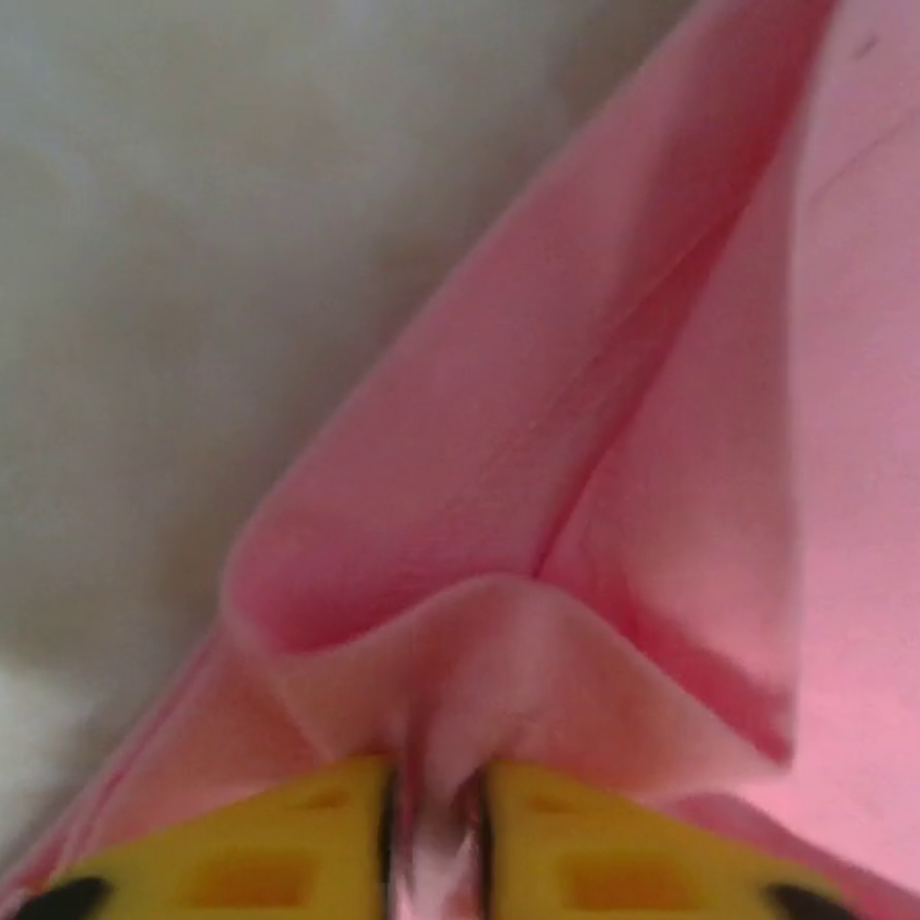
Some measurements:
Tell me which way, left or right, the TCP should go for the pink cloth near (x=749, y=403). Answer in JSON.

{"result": "right"}

